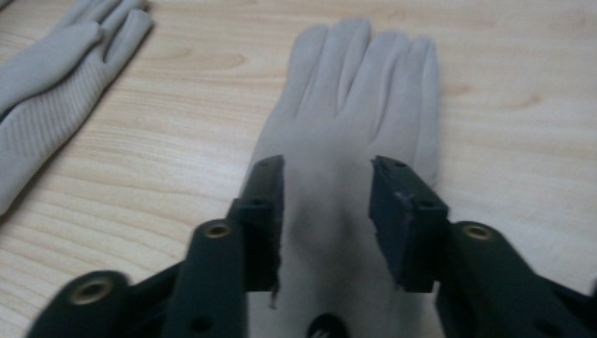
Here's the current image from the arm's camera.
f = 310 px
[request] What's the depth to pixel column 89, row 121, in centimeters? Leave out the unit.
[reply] 18.7
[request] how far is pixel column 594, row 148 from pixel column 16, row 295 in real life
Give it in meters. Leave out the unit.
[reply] 0.268
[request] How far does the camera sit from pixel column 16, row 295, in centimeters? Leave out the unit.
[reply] 13.6
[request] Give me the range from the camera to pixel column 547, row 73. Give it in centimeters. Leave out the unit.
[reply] 16.3
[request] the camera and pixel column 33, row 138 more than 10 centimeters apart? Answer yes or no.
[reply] Yes
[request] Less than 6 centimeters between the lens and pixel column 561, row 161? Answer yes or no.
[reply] No
